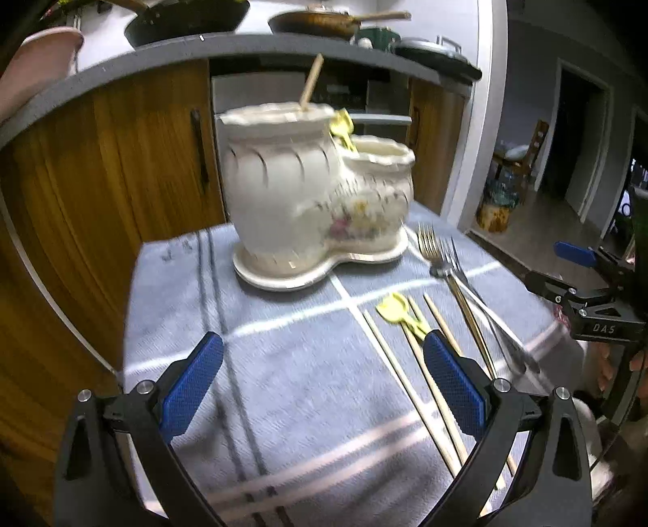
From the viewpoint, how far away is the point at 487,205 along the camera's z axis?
126.0cm

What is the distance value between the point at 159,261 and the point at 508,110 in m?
3.718

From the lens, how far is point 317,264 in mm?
225

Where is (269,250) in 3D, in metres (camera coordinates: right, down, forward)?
(-0.041, -0.012, 0.194)

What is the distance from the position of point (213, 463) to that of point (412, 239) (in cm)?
31.0

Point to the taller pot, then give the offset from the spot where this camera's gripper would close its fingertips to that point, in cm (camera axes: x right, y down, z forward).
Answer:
(280, 178), offset (-2.6, -9.0, 2.1)

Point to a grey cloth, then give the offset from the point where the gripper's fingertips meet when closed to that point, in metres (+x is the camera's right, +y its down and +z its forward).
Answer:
(284, 385), offset (-0.026, 0.050, 0.031)

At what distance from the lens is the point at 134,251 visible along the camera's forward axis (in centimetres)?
40.2

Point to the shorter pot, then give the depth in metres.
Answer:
(381, 178), 0.191 metres

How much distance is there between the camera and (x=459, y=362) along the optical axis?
3.12 inches

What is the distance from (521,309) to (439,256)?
0.402 ft

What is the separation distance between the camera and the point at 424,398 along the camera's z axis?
0.500 ft

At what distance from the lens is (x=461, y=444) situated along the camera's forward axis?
0.119 meters

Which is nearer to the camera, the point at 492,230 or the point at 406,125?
the point at 406,125

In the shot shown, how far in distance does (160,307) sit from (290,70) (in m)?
0.492

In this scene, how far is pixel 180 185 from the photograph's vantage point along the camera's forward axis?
40.3cm

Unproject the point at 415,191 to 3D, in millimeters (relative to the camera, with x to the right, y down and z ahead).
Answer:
(374, -296, 910)

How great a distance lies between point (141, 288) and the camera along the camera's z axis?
223 millimetres

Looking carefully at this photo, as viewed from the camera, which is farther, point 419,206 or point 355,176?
point 419,206

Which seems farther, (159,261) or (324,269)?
(159,261)
